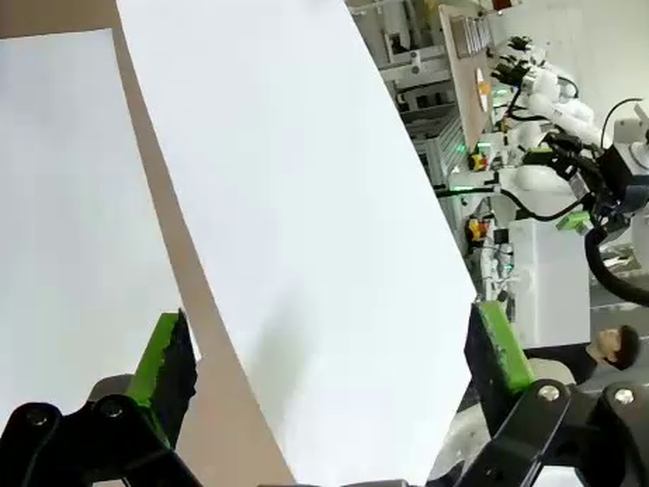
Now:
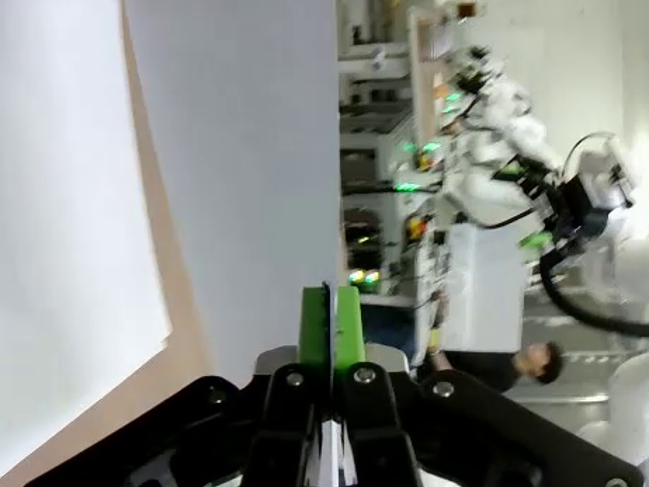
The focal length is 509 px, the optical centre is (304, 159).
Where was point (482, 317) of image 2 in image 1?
[550, 312]
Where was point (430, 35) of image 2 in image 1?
[464, 31]
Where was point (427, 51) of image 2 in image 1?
[464, 47]
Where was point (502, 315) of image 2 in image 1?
[570, 306]
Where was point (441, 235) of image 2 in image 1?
[504, 233]
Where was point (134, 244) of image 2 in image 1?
[162, 268]
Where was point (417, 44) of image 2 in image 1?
[452, 41]
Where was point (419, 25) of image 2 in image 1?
[451, 23]
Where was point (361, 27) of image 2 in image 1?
[400, 34]
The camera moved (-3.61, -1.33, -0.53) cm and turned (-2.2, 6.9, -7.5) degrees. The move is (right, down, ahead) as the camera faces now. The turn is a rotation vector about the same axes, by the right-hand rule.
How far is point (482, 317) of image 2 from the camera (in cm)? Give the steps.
In image 1: (550, 312)
Lens distortion: too large to triangulate
Estimated depth ≈ 258.1 cm
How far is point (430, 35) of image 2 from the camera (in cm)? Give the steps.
In image 1: (464, 31)
Lens distortion: too large to triangulate
Estimated depth ≈ 217.5 cm
